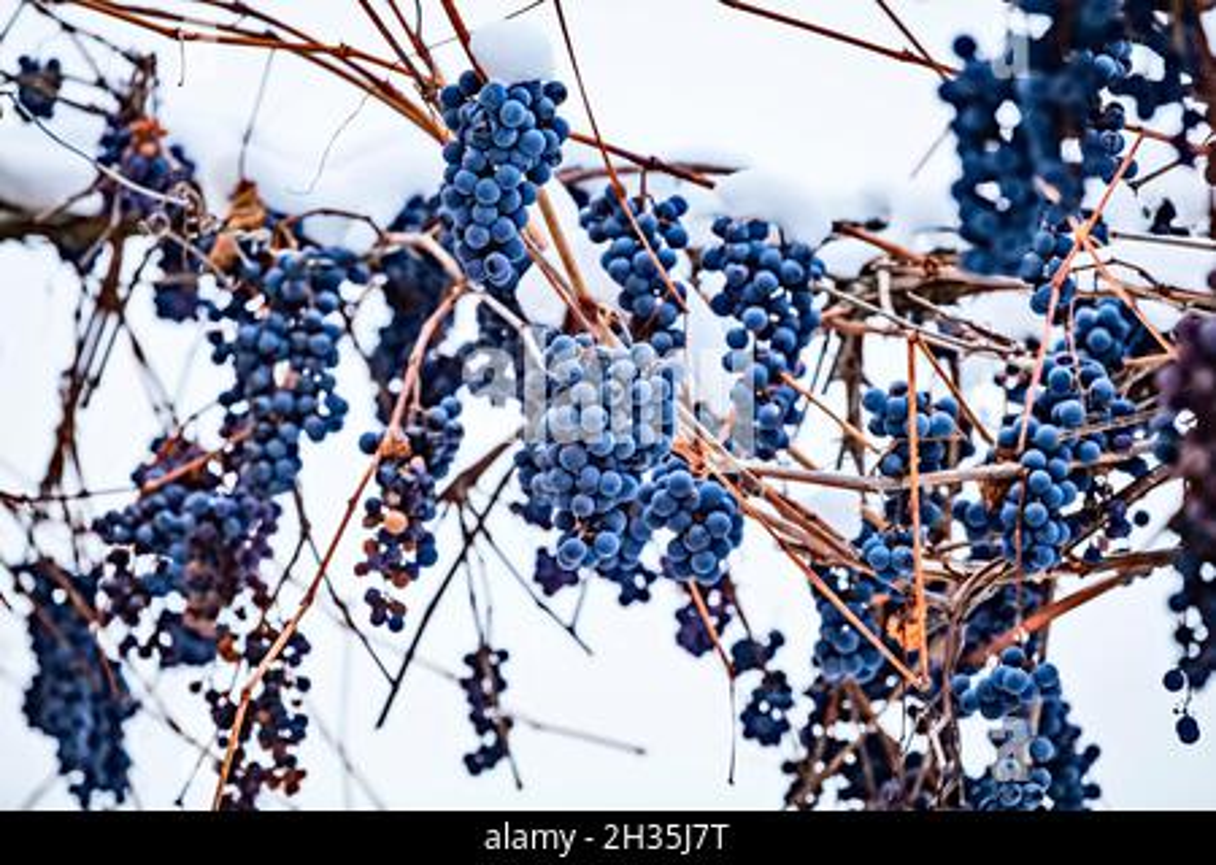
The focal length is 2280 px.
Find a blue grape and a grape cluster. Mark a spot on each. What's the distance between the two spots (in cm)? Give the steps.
Blue grape: pixel (763, 328), depth ≈ 116.8 cm
Grape cluster: pixel (285, 363), depth ≈ 127.2 cm
Offset across the image ≈ 26.0 cm
Depth offset = 127.2 − 116.8 = 10.4 cm
Total distance = √(offset across the image² + depth offset²) = √(26.0² + 10.4²) = 28.0 cm
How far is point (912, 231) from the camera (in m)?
1.355
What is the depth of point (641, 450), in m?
1.001
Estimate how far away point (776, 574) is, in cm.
147.0
